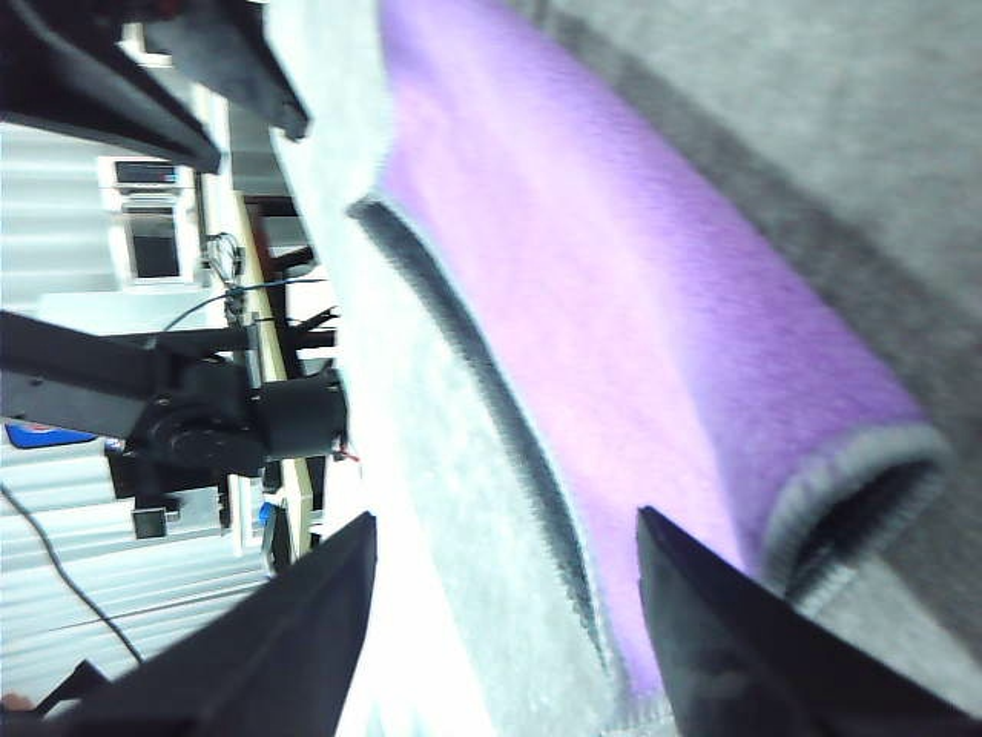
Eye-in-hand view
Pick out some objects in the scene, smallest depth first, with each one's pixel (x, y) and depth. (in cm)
1. gray cloth: [847, 132], 11.4 cm
2. purple cloth: [660, 352], 15.3 cm

